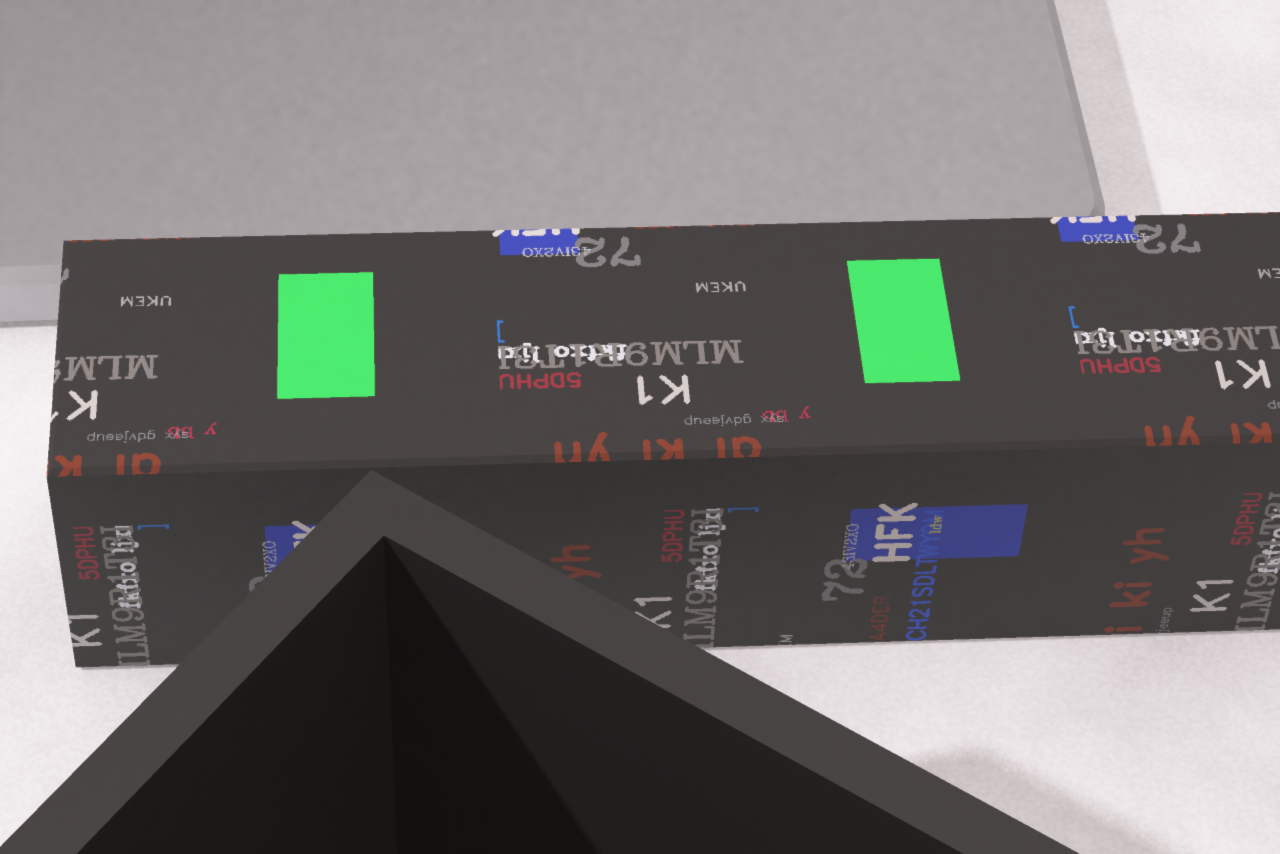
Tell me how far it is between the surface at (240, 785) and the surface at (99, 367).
Looks like 8.6 cm.
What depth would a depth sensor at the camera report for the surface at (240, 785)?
That's 39.5 cm.
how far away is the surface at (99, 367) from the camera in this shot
I'd estimate 45.9 cm.
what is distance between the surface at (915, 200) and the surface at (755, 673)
Around 9.1 cm, point to point.
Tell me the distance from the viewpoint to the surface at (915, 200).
It's 53.0 cm away.
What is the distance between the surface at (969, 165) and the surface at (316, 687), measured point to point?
The distance is about 17.9 cm.
